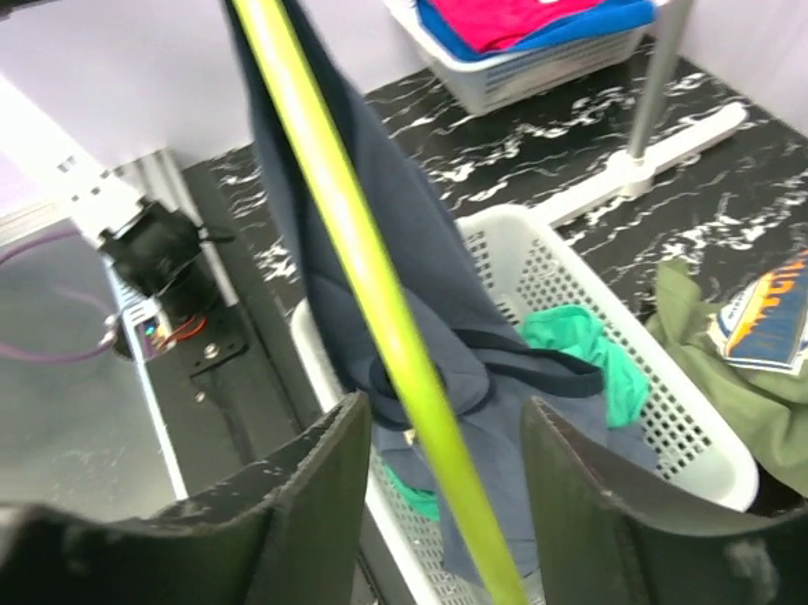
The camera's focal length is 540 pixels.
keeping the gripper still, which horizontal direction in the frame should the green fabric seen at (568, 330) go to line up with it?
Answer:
Left
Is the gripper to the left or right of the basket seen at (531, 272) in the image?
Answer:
Left
